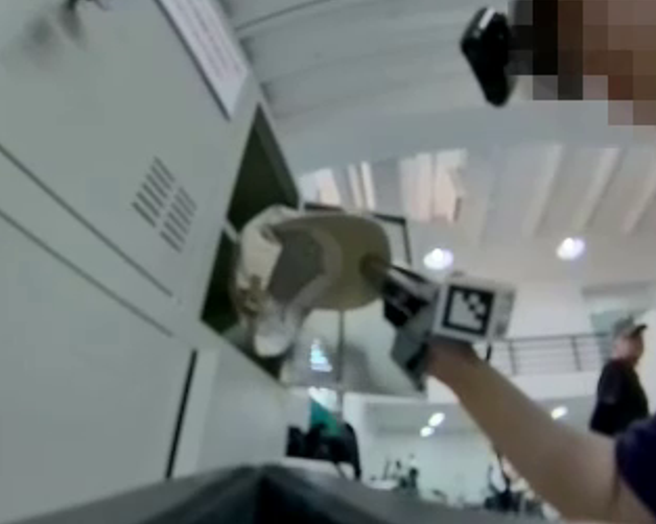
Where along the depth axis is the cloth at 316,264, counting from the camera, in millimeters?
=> 477 millimeters
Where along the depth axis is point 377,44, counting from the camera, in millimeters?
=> 1421 millimeters
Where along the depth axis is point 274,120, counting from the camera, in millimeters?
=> 1716 millimeters
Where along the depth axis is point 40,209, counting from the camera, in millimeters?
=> 134 millimeters
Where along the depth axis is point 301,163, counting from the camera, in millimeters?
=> 1682 millimeters
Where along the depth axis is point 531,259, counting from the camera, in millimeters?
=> 5040 millimeters
